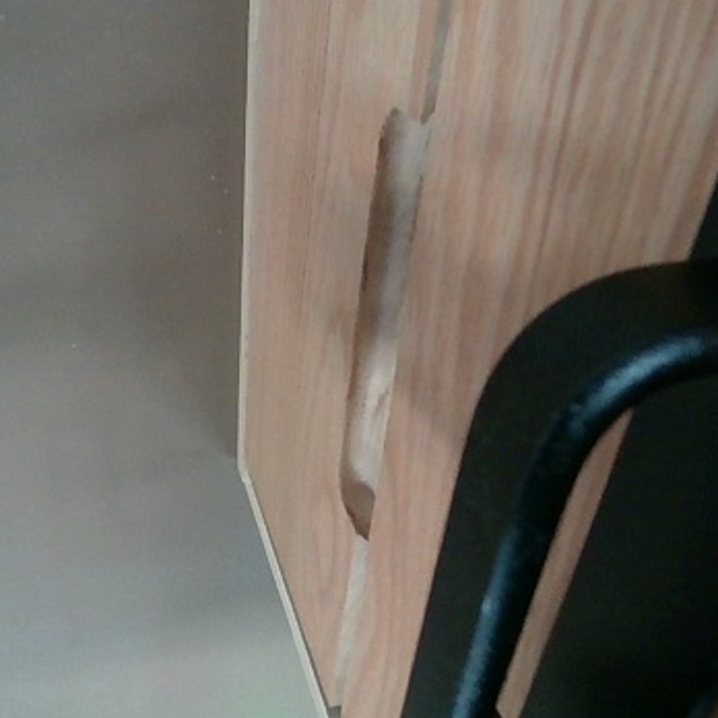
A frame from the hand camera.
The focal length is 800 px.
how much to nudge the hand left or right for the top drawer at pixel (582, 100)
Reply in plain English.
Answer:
Seen from the wrist camera, the top drawer at pixel (582, 100) is offset from the fingertips by 2.5 in to the right.
